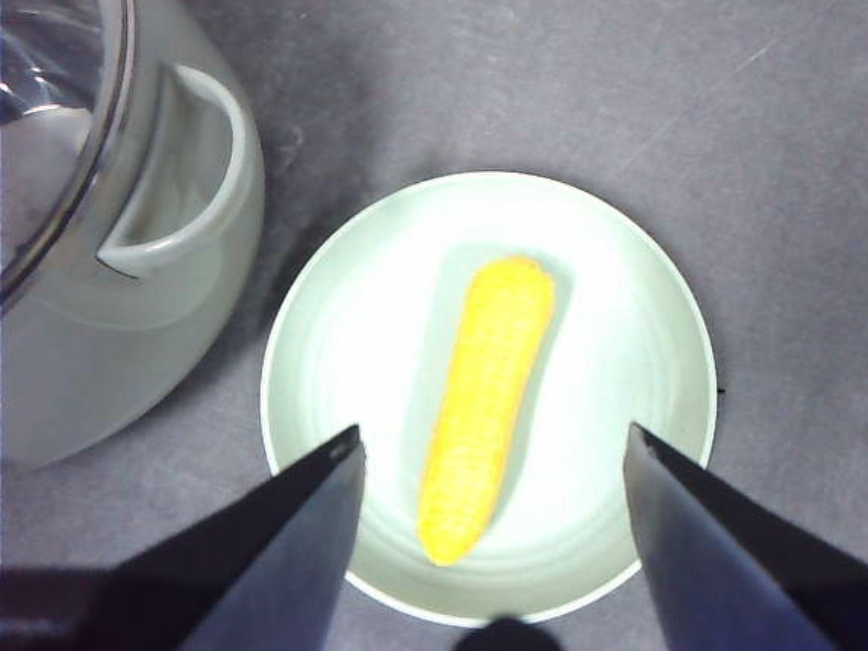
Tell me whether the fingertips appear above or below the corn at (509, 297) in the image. Below.
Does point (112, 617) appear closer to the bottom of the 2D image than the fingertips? Yep.
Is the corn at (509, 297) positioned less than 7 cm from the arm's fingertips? Nope.
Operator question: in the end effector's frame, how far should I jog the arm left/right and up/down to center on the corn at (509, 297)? Right: 0.6 cm / down: 2.9 cm.
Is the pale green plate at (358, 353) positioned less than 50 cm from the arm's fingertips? Yep.
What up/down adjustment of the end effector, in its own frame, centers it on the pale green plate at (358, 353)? Down: 6.6 cm.
